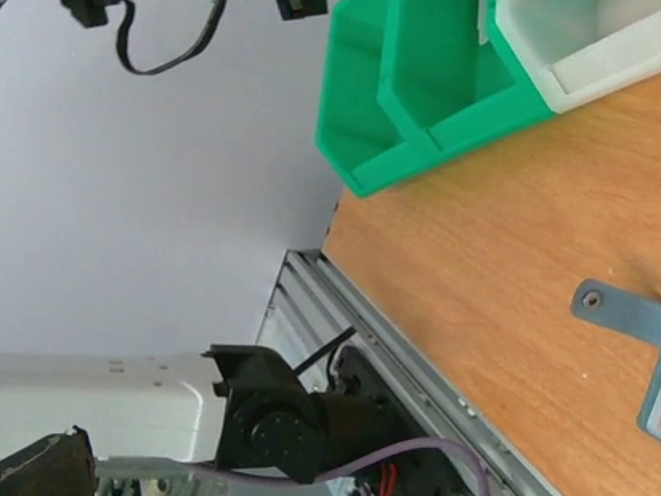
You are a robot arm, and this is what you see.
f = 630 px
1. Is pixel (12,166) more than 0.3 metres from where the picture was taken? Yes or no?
Yes
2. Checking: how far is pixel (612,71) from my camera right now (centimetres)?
Around 32.7 centimetres
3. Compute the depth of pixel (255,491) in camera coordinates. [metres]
Around 0.714 metres
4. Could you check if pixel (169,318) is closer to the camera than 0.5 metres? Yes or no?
No
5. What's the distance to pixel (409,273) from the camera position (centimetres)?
Around 53.3 centimetres
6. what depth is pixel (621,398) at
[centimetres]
Around 32.4 centimetres
